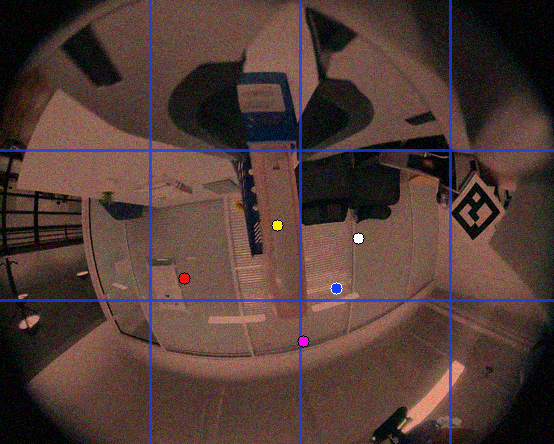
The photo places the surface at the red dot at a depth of thirty-seven inches.
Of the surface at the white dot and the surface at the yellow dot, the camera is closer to the surface at the yellow dot.
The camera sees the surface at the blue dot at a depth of forty-three inches.
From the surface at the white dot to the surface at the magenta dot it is forty-seven inches.
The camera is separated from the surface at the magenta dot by forty-three inches.
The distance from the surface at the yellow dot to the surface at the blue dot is fifty-one inches.
